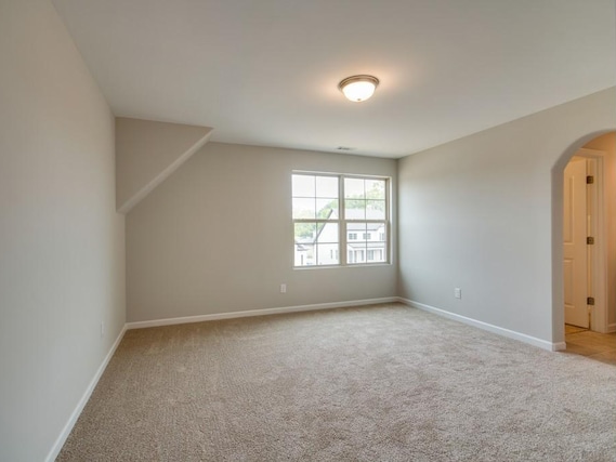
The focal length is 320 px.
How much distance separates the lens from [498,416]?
2081 mm

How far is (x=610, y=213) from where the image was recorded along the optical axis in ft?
12.6

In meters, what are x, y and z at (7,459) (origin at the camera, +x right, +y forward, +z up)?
(-1.14, 1.22, -0.86)

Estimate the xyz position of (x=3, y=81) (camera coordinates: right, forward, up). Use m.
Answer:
(-1.17, 1.24, 0.57)

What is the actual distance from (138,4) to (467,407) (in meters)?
3.13

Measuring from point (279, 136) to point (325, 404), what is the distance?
313 cm

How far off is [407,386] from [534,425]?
79 cm

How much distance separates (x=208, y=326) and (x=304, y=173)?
8.35ft

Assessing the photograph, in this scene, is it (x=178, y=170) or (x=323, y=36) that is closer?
(x=323, y=36)

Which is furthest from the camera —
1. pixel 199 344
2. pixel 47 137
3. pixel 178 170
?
pixel 178 170

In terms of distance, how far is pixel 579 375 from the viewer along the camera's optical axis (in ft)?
8.75

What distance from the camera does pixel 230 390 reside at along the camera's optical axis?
7.98ft

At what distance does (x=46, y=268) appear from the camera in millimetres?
1636

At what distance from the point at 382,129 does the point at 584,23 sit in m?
2.09

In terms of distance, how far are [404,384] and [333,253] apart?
9.13 ft

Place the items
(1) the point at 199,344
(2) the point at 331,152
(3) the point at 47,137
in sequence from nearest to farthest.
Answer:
(3) the point at 47,137
(1) the point at 199,344
(2) the point at 331,152

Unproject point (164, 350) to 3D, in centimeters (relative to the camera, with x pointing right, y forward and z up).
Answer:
(-145, 324, -119)

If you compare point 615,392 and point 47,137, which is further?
point 615,392

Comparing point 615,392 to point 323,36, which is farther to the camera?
point 615,392

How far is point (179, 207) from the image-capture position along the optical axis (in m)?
4.18

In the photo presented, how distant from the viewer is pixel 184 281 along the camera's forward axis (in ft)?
13.8

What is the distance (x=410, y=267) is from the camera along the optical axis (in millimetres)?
5173

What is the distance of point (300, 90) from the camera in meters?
2.79
